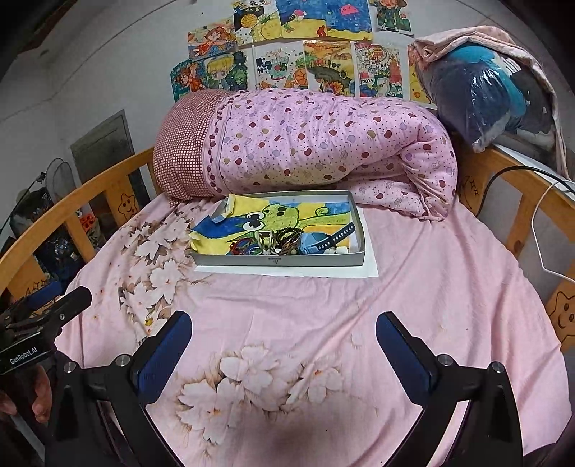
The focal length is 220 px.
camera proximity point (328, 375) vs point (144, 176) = point (328, 375)
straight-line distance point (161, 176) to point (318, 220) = 53.2 cm
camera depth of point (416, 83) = 80.9 cm
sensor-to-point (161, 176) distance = 62.6 cm
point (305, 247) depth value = 39.3 cm
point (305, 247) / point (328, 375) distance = 22.3 cm
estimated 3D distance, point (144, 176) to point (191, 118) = 114.5 cm
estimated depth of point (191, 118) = 59.2 cm
